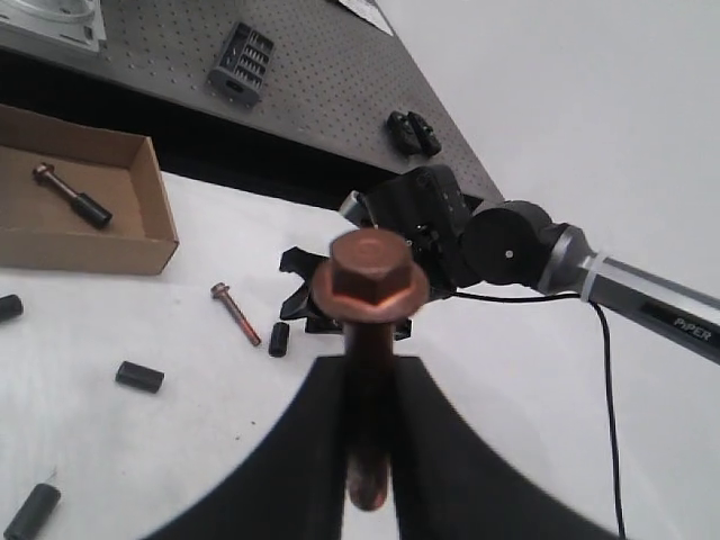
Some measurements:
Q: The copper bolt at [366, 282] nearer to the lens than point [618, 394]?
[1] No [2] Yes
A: [2] Yes
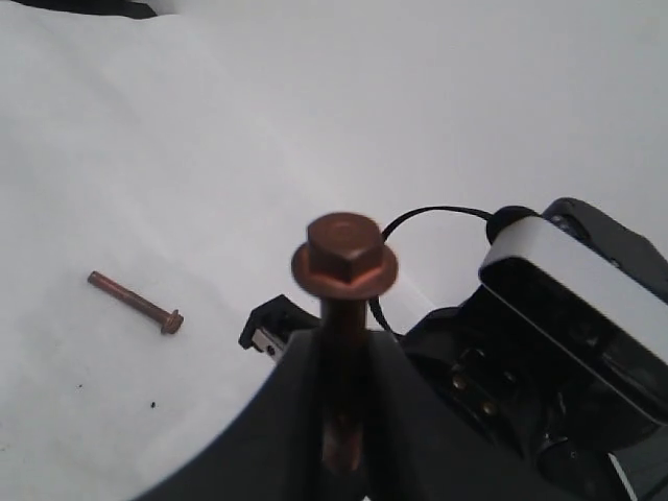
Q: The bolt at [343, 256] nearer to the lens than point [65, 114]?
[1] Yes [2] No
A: [1] Yes
